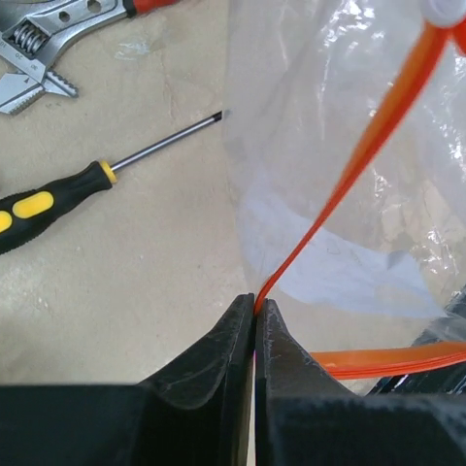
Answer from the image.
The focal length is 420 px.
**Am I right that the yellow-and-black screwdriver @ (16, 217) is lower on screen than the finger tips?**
No

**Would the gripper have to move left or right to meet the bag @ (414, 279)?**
Right

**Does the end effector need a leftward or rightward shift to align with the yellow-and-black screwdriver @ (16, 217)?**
Left

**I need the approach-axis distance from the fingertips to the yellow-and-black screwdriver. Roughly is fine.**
98 millimetres

